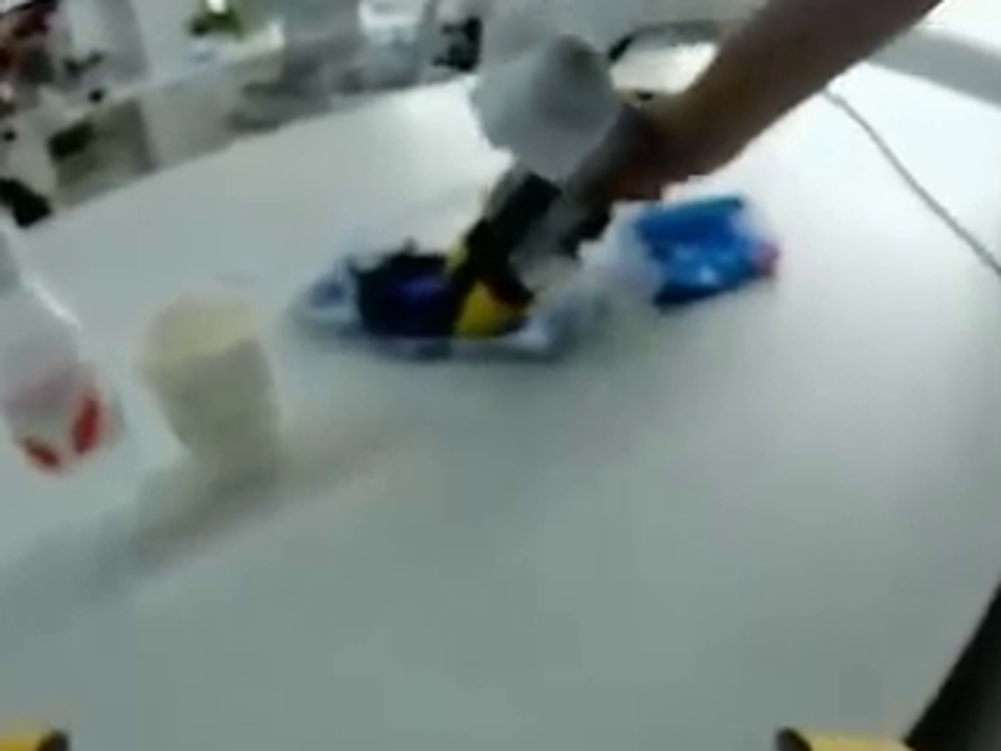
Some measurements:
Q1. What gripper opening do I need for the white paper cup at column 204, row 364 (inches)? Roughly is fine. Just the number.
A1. 2

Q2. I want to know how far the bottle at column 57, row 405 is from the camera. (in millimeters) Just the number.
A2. 268

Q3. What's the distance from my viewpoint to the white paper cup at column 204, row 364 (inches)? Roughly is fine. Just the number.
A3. 12

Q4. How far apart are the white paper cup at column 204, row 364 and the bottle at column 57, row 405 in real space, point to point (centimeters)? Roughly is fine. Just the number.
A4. 7

